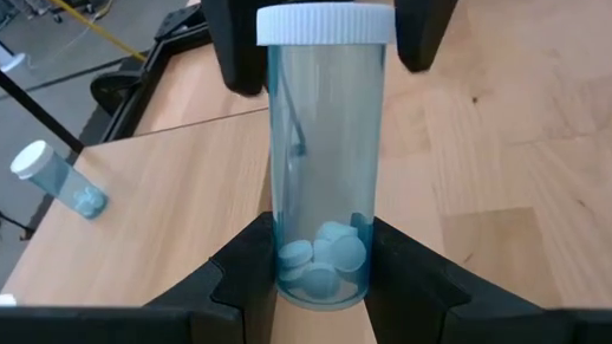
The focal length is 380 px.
Input: Let me know the depth of the white cap seen at 342,23.
a. 23 mm
b. 68 mm
c. 33 mm
d. 47 mm
Output: b. 68 mm
Input: How far does the white cap seen at 342,23 extend at its longest?
a. 26 mm
b. 7 mm
c. 14 mm
d. 4 mm
Output: a. 26 mm
Input: Estimate how far from the lens the bottle seen at 39,166 is.
a. 242 mm
b. 439 mm
Output: a. 242 mm
